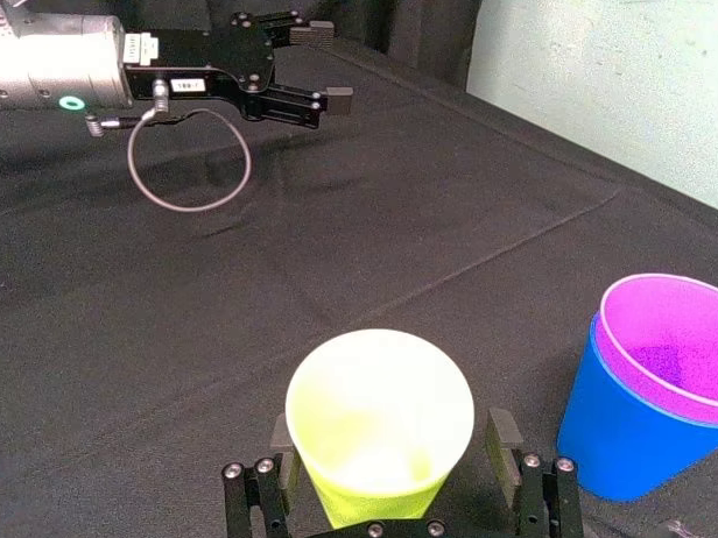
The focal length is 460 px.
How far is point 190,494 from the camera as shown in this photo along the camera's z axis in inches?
8.37

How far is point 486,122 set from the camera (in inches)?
20.73

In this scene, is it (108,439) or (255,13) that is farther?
(255,13)

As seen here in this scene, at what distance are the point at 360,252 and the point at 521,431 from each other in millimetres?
172

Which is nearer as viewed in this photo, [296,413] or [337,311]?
[296,413]

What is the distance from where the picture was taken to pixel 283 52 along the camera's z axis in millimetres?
724

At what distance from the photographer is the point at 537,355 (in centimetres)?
27.3

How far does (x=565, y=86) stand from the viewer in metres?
0.767

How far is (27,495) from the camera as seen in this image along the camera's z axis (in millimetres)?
213

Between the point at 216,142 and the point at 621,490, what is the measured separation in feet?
1.499

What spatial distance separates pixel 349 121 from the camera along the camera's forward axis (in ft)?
1.733

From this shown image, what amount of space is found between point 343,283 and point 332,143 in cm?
21.8

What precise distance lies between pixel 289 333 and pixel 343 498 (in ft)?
0.488

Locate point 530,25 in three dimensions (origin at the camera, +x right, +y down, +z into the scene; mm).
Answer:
(294, -419, 787)

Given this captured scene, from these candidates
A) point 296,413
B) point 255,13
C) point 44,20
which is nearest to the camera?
point 296,413

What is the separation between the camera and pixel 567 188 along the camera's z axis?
41.8 centimetres

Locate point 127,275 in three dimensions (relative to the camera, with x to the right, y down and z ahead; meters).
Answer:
(-0.167, 0.005, 0.331)

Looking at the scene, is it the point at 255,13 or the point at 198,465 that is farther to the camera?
the point at 255,13

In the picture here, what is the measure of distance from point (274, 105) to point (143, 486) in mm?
240

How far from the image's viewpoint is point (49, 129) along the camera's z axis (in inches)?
20.23

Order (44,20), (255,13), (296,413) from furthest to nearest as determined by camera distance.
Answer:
(255,13) > (44,20) > (296,413)

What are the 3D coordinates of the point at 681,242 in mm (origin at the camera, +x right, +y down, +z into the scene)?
(253, -21, 354)

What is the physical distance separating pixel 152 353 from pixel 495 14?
85.3 cm
